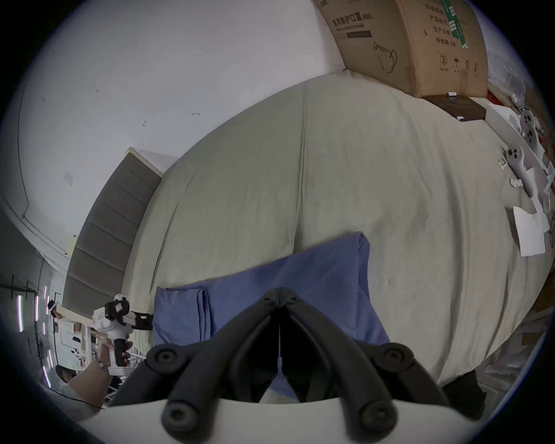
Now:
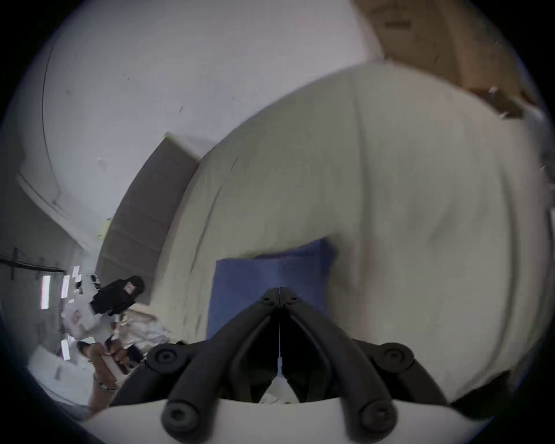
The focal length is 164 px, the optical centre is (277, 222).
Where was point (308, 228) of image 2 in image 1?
[249, 247]
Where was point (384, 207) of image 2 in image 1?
[317, 225]
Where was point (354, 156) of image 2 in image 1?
[295, 175]
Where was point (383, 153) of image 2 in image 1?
[322, 171]
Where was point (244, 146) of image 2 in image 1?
[200, 163]
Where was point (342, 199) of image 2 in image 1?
[280, 218]
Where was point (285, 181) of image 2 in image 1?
[231, 201]
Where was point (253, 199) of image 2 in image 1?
[204, 218]
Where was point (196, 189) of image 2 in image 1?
[156, 207]
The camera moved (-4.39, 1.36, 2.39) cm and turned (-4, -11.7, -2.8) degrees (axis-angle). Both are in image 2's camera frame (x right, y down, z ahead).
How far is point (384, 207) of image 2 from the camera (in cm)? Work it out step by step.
In image 1: (317, 225)
Lens distortion: too large to triangulate
Depth by eye ≈ 20.4 cm
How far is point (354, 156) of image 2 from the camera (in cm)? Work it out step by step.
In image 1: (295, 175)
Lens distortion: too large to triangulate
Depth by eye ≈ 27.8 cm
